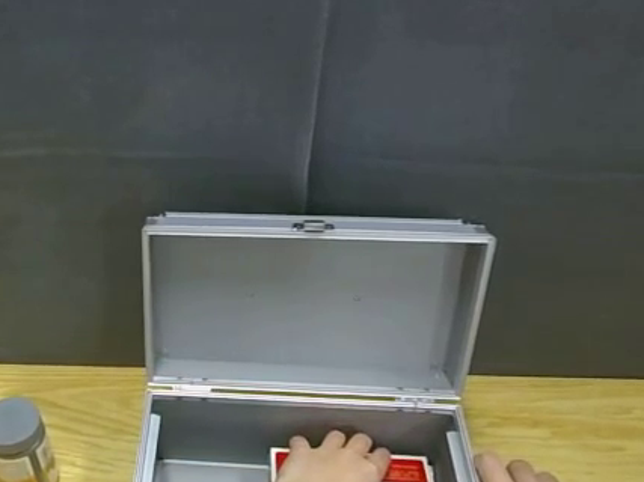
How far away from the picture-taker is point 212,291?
59.5cm

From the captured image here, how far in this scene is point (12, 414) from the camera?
1.863 feet

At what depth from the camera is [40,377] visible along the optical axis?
0.726 metres

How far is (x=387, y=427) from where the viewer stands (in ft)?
2.113

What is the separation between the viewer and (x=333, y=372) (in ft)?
2.038

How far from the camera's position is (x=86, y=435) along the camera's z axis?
0.682 m

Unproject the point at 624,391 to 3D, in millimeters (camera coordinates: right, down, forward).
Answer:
(288, 166, 798)

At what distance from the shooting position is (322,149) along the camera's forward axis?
2.034ft

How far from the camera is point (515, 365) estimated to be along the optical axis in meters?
0.785

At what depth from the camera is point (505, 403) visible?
0.776m

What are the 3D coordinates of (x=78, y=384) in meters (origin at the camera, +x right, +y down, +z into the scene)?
(-0.250, 0.167, 0.728)
